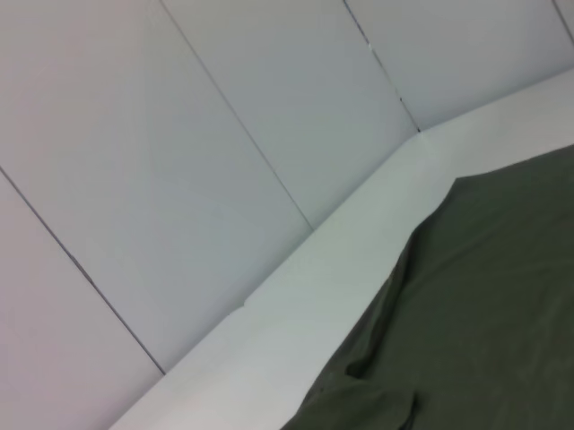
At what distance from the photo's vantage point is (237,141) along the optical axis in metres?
1.004

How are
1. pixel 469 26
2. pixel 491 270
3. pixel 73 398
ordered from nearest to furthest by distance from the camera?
pixel 491 270, pixel 73 398, pixel 469 26

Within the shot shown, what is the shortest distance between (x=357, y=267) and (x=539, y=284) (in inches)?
12.18

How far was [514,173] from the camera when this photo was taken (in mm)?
687

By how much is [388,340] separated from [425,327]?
3.8 centimetres

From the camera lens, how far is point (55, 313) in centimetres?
79.2

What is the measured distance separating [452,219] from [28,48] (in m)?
0.658

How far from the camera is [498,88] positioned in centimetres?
106.5

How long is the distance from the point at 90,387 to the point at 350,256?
16.80 inches

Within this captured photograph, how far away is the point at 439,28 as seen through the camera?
107.0 cm

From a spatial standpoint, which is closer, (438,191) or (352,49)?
(438,191)

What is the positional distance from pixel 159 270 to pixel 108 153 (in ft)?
0.664

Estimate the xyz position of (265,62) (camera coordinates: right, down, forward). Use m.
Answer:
(-0.052, -0.302, 1.057)

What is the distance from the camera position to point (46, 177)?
0.810m

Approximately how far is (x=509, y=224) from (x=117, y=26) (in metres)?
0.688

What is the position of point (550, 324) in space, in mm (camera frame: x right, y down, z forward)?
(186, 77, 395)

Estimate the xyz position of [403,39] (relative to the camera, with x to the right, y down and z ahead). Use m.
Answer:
(0.231, -0.370, 1.136)

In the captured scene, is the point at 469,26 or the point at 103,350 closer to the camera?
the point at 103,350

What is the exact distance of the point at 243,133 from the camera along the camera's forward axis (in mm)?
1015

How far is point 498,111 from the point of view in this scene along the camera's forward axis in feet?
3.298

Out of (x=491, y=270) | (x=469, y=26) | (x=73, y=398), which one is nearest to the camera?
(x=491, y=270)

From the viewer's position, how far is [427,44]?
1108 mm
